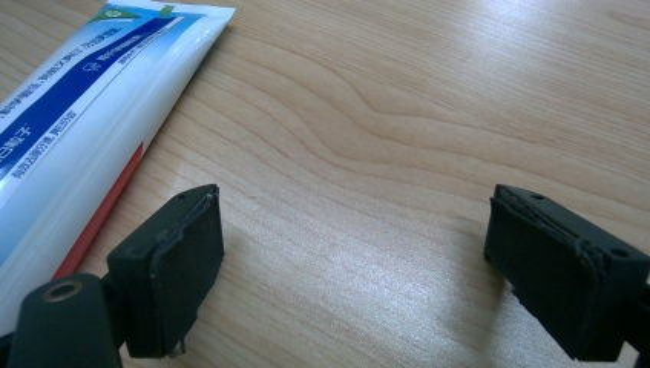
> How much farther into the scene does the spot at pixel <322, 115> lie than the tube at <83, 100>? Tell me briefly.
Around 3.0 centimeters deeper.
